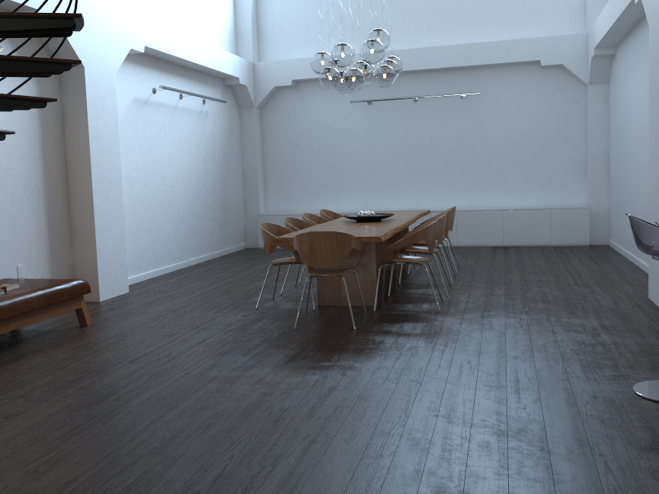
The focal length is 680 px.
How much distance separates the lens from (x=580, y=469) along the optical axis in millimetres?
2945

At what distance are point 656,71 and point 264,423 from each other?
15.6ft

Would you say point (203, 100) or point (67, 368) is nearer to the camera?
point (67, 368)

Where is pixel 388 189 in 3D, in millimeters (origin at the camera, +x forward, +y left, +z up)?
(11989, -1038, 1028)

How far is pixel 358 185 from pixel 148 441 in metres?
9.08

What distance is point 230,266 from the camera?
999cm

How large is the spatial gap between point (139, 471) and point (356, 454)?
3.26 ft

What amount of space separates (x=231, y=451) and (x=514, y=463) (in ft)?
4.25

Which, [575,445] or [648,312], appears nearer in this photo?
[575,445]

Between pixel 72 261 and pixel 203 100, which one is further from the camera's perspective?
pixel 203 100

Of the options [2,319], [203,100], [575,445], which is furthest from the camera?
[203,100]

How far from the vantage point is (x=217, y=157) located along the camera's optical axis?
11207 millimetres

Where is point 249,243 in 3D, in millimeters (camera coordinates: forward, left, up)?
(12428, 1477, 57)

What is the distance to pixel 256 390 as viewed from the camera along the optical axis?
13.6 ft

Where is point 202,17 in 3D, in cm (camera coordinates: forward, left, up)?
(1066, 203, 366)

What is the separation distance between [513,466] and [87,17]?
638 cm

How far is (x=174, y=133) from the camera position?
972cm

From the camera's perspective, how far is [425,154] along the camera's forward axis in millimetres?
11757

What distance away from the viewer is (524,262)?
30.2 ft

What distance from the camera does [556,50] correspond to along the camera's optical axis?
424 inches

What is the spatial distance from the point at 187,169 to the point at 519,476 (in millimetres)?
8091

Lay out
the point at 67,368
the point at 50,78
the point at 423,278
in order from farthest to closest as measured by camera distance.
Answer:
the point at 423,278
the point at 50,78
the point at 67,368

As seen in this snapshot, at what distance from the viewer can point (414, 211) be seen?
9.25m
